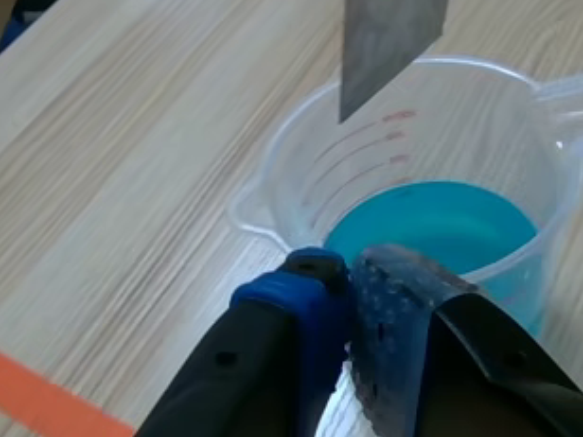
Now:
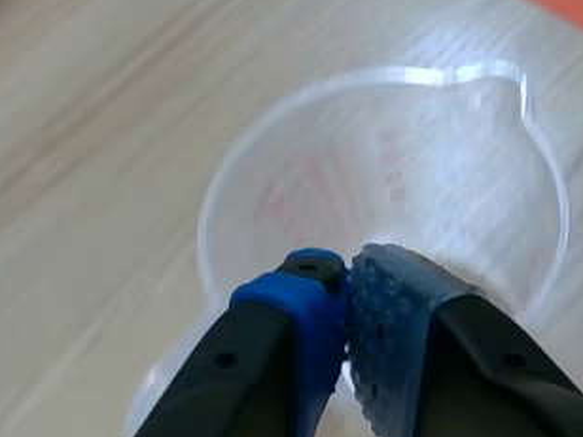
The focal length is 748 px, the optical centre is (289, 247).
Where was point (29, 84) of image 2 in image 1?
out of view
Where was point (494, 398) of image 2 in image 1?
on the gripper
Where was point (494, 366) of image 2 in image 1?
on the gripper
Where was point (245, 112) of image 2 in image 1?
out of view
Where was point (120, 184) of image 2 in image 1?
out of view
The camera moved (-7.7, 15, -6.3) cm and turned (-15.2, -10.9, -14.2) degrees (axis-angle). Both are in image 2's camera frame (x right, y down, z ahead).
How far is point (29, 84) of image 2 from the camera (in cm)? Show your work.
Match in image 1: out of view, so can't triangulate
Depth: about 37.2 cm
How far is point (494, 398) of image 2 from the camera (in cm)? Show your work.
Match in image 1: it moves with the camera, so can't triangulate
Depth: about 8.7 cm
